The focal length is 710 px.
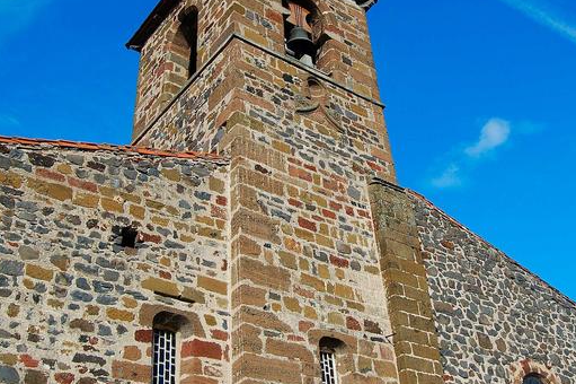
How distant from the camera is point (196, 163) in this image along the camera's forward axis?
362 inches

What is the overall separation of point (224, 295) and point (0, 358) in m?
2.61

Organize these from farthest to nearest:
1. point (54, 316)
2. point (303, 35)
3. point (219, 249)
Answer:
point (303, 35), point (219, 249), point (54, 316)

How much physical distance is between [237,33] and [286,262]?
381 cm

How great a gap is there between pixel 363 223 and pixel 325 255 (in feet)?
3.70

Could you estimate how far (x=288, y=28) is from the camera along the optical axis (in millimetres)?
12441

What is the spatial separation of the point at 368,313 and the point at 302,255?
1.21 meters

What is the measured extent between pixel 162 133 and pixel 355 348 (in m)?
5.18

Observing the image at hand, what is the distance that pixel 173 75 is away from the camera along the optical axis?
505 inches

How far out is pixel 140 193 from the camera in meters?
8.50

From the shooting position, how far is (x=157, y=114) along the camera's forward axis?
40.7 ft

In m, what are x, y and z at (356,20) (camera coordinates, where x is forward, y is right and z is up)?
(13.34, 1.30, 3.24)

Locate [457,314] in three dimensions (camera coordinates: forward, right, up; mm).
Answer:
(10819, 2574, -1859)

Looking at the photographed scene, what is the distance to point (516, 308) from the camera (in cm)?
1184

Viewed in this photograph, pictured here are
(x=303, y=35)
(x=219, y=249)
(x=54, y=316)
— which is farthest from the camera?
(x=303, y=35)

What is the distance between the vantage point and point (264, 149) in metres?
9.72

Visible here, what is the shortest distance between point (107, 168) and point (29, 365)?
2.47 meters

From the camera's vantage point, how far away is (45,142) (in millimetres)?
8042

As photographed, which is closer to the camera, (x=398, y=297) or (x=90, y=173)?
(x=90, y=173)

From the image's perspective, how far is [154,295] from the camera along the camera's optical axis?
8007 millimetres

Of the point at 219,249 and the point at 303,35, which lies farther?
the point at 303,35

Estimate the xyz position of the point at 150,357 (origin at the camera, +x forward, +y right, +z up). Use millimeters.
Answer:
(7659, -1448, -1739)

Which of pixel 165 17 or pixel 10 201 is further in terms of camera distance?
pixel 165 17
